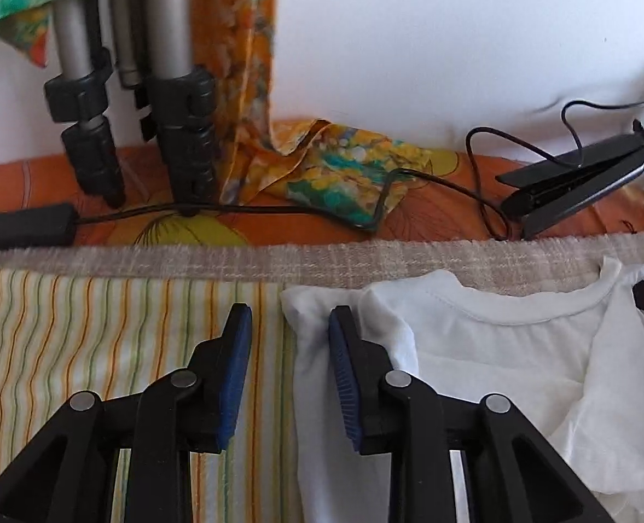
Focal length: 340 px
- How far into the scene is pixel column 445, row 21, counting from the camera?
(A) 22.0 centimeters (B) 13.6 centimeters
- B
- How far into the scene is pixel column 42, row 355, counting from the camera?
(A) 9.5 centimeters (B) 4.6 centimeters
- A
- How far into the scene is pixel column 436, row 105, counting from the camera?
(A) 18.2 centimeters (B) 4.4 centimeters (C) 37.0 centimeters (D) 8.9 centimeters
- A
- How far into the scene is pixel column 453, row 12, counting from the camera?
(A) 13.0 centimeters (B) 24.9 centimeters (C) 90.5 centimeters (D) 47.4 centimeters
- A
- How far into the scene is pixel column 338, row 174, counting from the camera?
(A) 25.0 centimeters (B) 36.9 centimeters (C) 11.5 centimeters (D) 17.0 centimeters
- D
